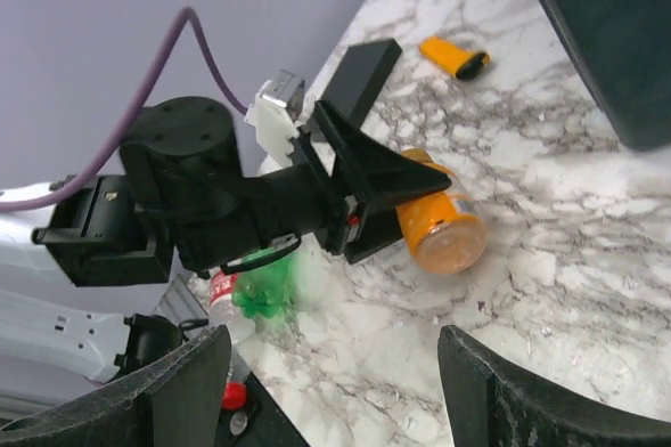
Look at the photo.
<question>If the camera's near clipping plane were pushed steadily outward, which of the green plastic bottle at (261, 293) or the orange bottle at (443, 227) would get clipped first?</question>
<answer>the orange bottle</answer>
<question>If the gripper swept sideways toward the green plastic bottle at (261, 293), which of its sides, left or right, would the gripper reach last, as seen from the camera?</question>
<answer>left</answer>
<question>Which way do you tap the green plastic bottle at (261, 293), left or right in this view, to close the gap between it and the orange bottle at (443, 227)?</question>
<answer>right</answer>
